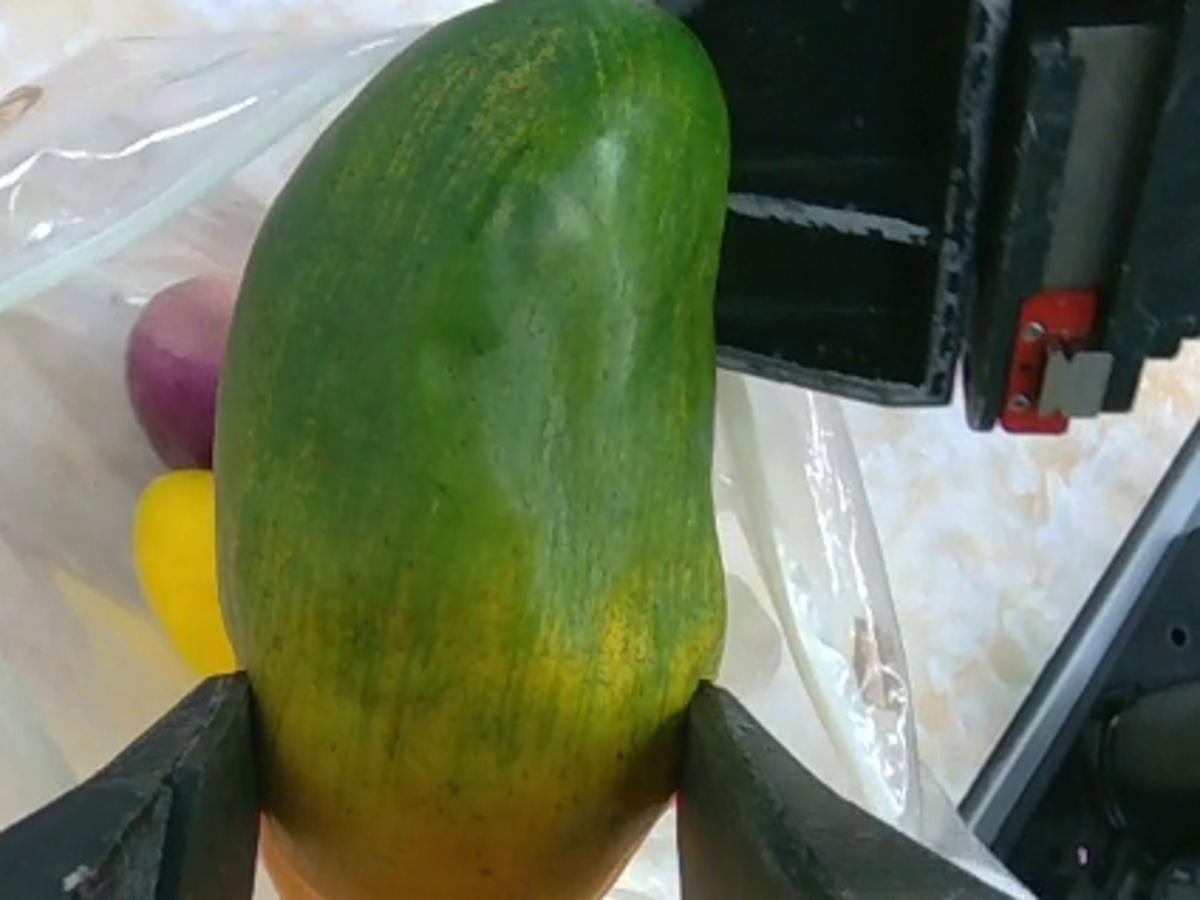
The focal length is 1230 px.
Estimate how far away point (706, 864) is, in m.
0.126
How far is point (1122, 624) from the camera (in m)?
0.434
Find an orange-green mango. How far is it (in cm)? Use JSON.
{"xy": [468, 448], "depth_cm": 12.0}
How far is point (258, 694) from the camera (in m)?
0.137
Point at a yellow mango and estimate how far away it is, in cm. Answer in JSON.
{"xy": [179, 561], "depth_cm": 28.2}
